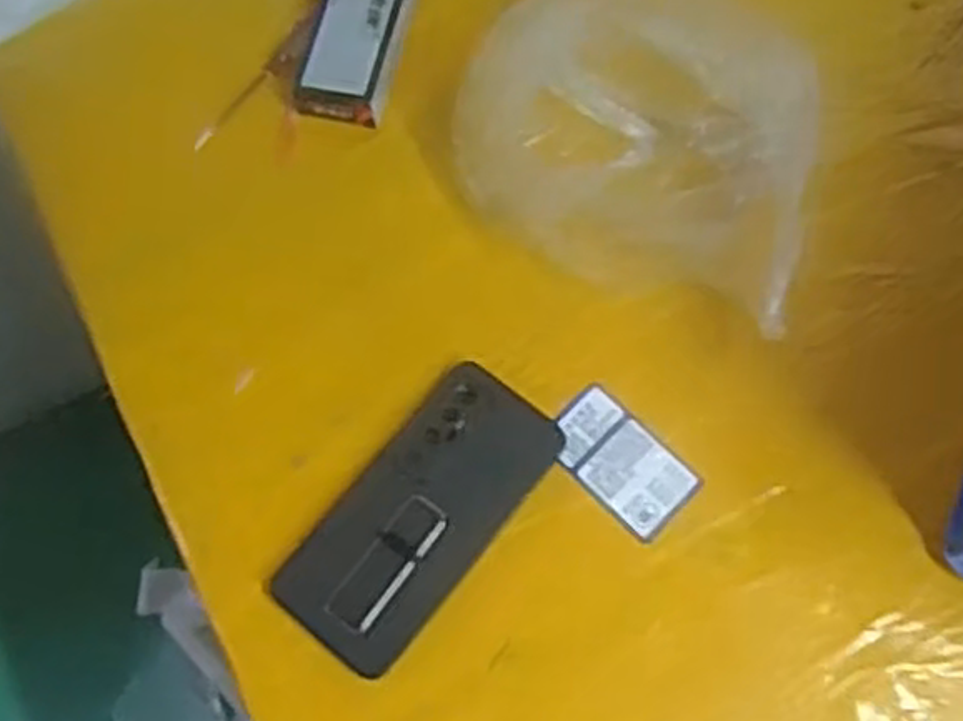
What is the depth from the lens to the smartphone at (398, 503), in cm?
61.5
